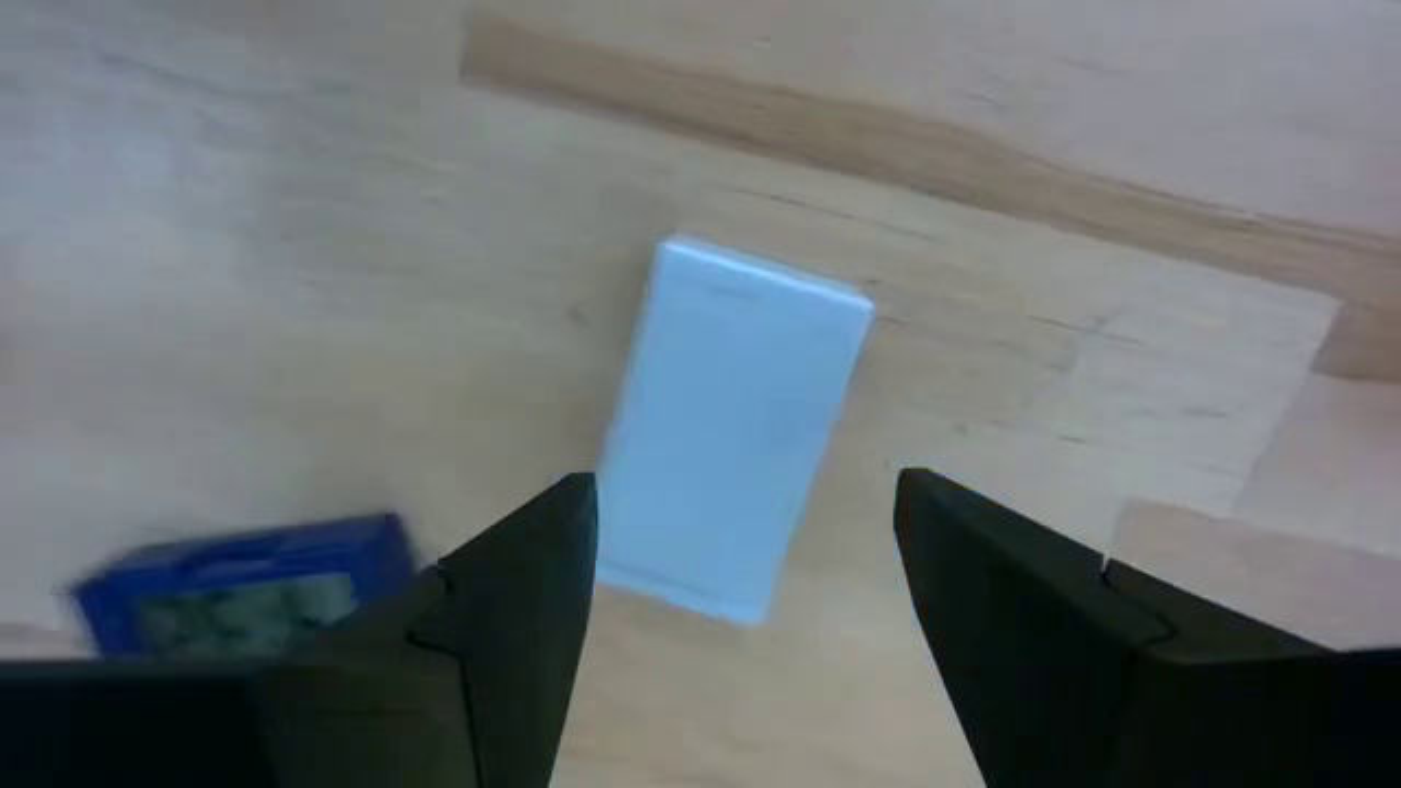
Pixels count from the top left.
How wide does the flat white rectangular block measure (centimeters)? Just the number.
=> 3.7
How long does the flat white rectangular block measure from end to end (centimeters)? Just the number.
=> 6.6
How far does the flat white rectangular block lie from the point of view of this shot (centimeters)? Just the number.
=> 12.6
